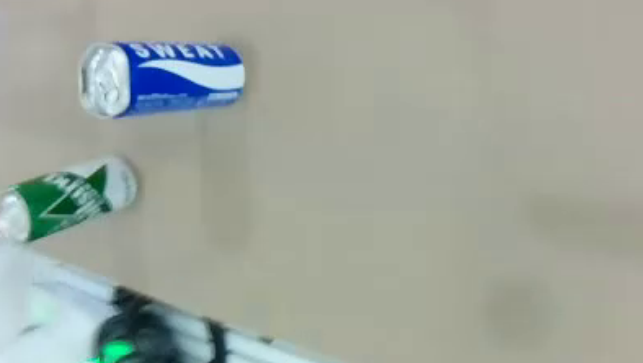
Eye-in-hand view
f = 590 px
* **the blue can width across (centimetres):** 5.0
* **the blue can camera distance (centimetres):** 38.1
